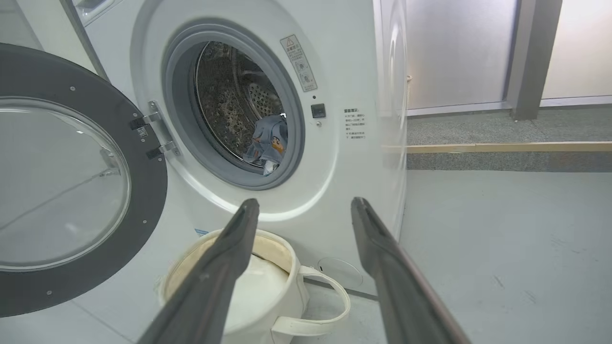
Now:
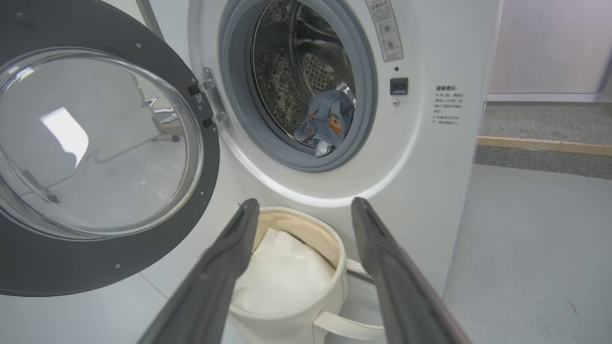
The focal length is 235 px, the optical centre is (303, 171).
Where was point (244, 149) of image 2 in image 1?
[195, 175]
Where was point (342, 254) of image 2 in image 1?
[294, 262]
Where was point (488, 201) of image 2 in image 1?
[424, 201]
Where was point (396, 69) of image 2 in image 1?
[313, 97]
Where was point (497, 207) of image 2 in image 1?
[431, 204]
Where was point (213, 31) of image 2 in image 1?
[156, 68]
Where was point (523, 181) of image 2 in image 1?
[451, 180]
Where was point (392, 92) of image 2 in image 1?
[314, 116]
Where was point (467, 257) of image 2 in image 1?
[409, 251]
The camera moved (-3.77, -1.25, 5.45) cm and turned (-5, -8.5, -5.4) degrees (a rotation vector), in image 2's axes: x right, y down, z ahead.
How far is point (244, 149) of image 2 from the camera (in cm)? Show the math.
In image 1: (195, 175)
Lens distortion: small
With the camera's turn undone = (195, 175) rotated by (5, 8.5, 5.4) degrees = (235, 147)
Shift in x = 235 - 244 = -9 px, too small to triangulate
Estimated depth ≈ 61.8 cm
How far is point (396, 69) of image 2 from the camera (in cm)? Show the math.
In image 1: (313, 97)
Lens distortion: small
With the camera's turn undone = (313, 97) rotated by (5, 8.5, 5.4) degrees = (358, 75)
Shift in x = 358 - 396 = -38 px
Pixels from centre = 358 - 303 = 55 px
Depth = (focal length * move right - pixels from centre * move ahead) / shift = (235 * (-3.77) - 55 * 5.45) / (-38) = (-885.95 - 299.75) / (-38) = -1185.7 / (-38) = 31.2 cm
